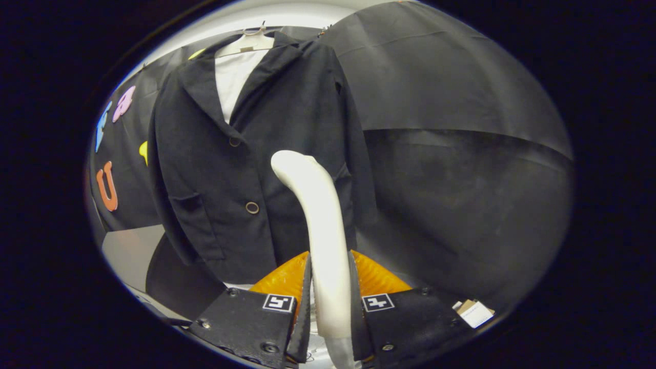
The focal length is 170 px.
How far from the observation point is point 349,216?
0.323 metres

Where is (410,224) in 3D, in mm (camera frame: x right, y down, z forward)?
(248, 140, 473)

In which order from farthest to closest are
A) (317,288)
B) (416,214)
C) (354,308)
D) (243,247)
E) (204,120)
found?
(416,214) → (243,247) → (204,120) → (317,288) → (354,308)

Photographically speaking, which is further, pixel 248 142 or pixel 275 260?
pixel 275 260

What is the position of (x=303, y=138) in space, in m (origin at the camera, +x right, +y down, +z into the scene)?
(-0.048, -0.090, 0.258)

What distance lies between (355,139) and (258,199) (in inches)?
8.60

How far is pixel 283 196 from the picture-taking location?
25.9 centimetres

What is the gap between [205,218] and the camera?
0.699ft

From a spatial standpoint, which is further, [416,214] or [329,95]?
[416,214]

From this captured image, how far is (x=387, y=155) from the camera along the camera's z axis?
45.9 cm

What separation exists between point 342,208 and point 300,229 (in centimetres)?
8.9

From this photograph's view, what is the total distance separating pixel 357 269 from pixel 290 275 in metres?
0.049

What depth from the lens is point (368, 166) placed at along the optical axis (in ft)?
1.076

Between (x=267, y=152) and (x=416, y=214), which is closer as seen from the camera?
(x=267, y=152)

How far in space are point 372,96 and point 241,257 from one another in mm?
561

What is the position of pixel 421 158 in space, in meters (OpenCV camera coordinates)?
(0.228, -0.083, 0.378)

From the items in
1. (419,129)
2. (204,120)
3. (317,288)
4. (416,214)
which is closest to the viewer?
(317,288)

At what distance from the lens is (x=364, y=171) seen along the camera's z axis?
32.6 centimetres

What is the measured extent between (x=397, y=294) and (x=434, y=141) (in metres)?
0.390

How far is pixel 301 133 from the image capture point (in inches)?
10.08

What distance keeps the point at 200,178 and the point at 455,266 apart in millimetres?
686

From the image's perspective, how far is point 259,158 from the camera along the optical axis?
0.775 feet

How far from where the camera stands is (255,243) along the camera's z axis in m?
0.245
